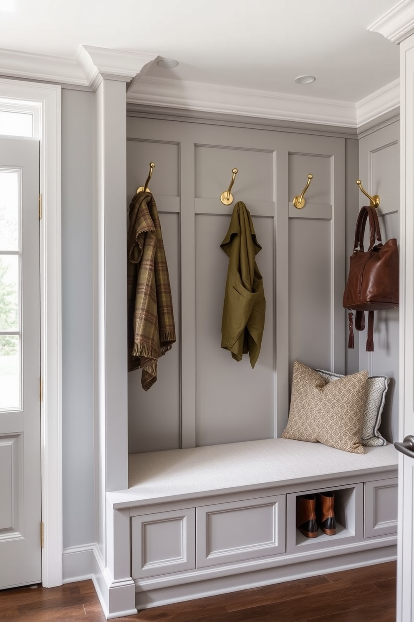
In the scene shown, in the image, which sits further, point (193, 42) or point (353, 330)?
point (353, 330)

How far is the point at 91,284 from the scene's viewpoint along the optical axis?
250 centimetres

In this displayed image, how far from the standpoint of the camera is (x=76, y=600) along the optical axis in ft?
7.58

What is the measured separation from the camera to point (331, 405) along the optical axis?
8.84 ft

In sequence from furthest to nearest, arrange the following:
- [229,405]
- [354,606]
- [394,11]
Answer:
[229,405] > [354,606] > [394,11]

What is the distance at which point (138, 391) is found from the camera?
2.71 meters

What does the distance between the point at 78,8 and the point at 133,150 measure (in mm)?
802

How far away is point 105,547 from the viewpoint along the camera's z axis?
7.51 ft

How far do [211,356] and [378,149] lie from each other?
4.85 feet

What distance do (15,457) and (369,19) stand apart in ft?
7.74

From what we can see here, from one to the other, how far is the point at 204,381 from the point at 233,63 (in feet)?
5.16

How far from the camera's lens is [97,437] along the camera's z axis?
2.45 metres

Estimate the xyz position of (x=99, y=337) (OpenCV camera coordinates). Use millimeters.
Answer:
(-482, 121, 2383)

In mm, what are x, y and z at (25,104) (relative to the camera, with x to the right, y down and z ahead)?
(-830, -942, 2420)

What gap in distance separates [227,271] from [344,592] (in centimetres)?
161

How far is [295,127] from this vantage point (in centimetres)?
293

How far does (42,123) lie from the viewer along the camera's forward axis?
241 cm

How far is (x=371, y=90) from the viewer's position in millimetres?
2748

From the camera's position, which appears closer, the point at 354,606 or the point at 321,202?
the point at 354,606

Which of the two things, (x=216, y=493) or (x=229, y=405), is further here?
(x=229, y=405)

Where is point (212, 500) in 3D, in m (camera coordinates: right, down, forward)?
(0.02, 0.82, 2.30)

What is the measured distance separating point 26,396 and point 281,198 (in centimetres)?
169

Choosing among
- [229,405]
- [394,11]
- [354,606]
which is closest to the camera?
[394,11]
